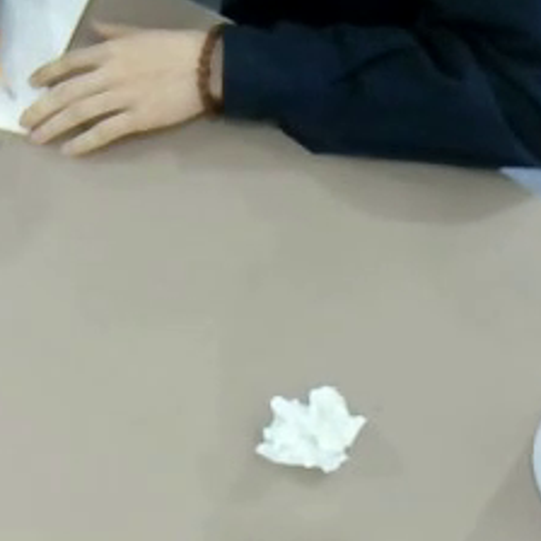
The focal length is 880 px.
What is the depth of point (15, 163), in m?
0.63
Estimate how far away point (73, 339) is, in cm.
60.5
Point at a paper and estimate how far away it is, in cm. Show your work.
Location: (310, 435)
Edge pixels: (300, 468), (325, 387)
Apparent size = sqrt((325 - 300)^2 + (468 - 387)^2) = 85 px
Actual size: about 5.6 cm
Distance from the camera = focal length * actual size / apparent size = 880 * 5.6 / 85 = 58.0 cm
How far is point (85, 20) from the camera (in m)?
0.66
